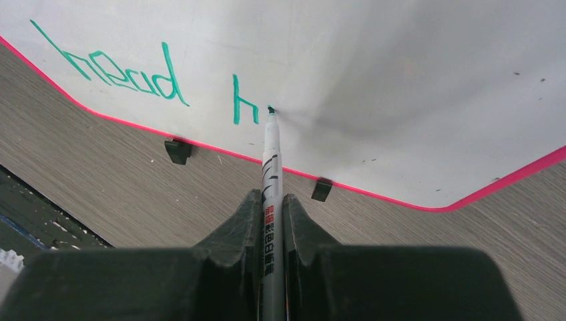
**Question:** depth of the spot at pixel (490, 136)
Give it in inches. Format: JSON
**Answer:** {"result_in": 5.3}

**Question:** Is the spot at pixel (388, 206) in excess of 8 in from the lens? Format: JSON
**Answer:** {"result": true}

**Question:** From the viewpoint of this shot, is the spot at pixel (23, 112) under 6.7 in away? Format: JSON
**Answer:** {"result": false}

